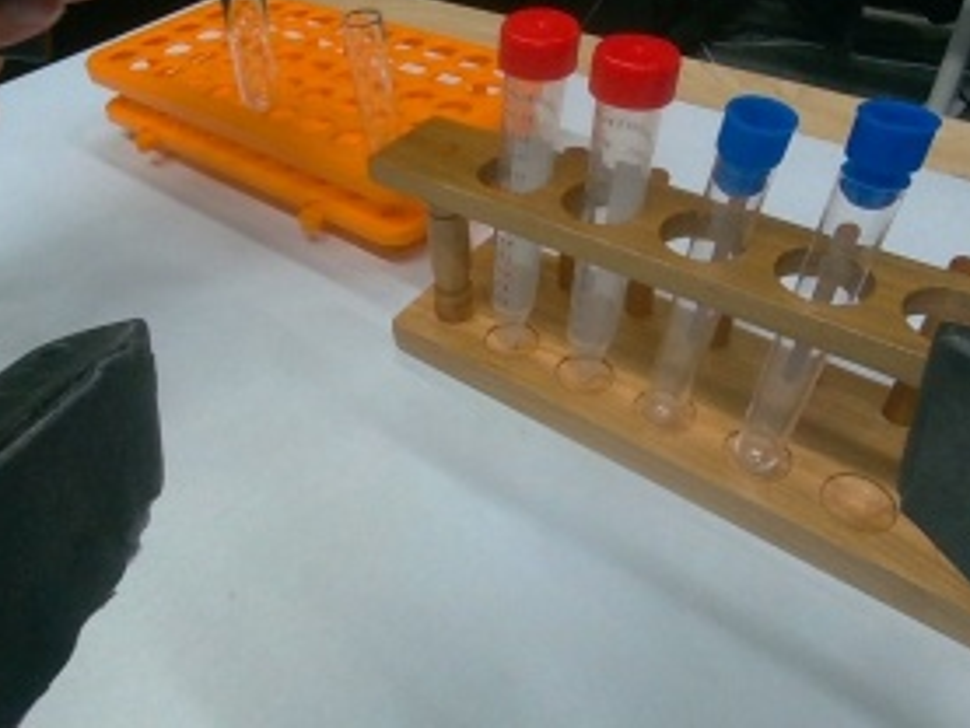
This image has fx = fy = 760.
1. What's the blue screw cap at column 758, row 124's width? Reply in plain English.
Looks like 15 mm.
2. Find the depth of the blue screw cap at column 758, row 124. Reply in plain English.
Close to 169 mm.
3. Work out how far the blue screw cap at column 758, row 124 is from the orange rack at column 288, row 152. Reply in plain English.
Straight line: 220 mm.
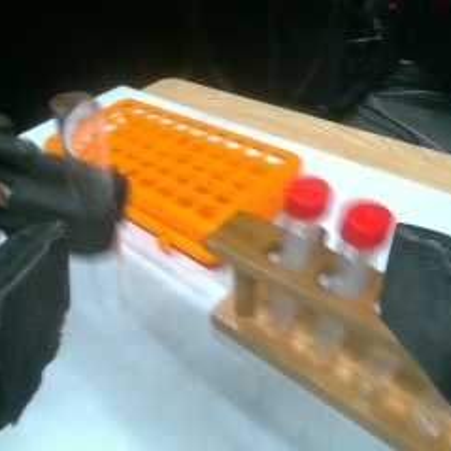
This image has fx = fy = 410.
4. What's the red cap at column 308, row 191's width? Reply in plain English.
Looks like 18 mm.
5. Find the depth of the orange rack at column 206, row 172. Reply in plain English.
Close to 352 mm.
6. Work out how far the red cap at column 308, row 191 is from the orange rack at column 206, row 172. Reply in plain English.
Straight line: 175 mm.
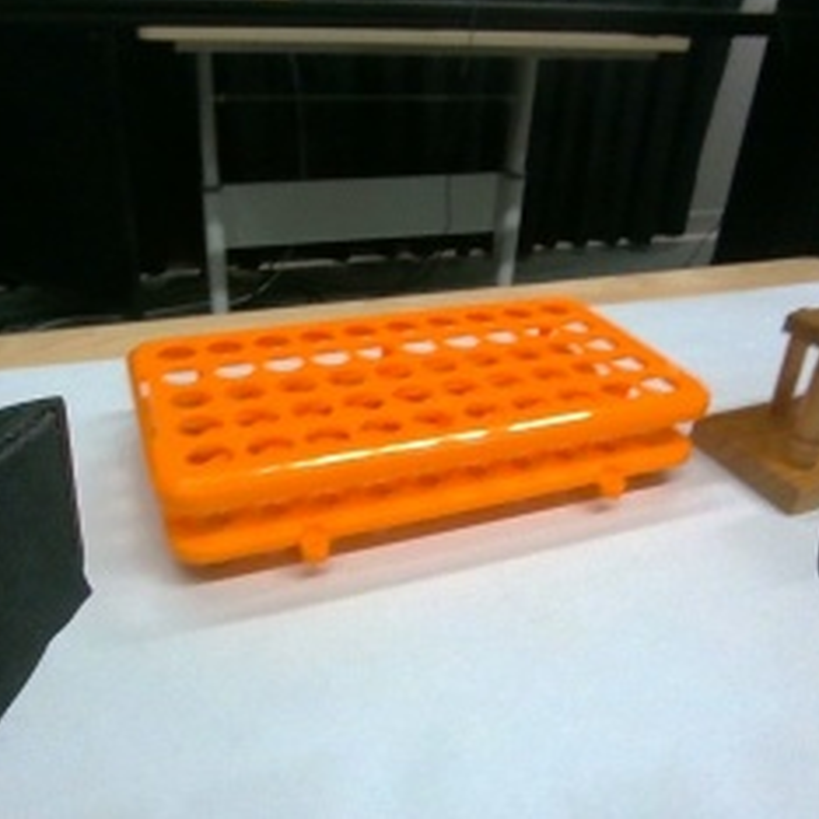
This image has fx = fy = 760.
7. Find the depth of the orange rack. Reply in plain English.
Close to 303 mm.
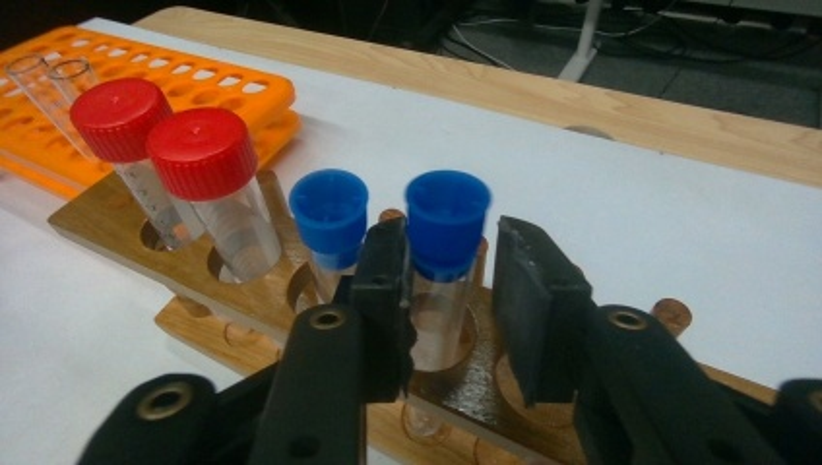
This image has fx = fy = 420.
8. Find the depth of the blue screw cap at column 446, row 194. Reply in plain English.
Close to 75 mm.
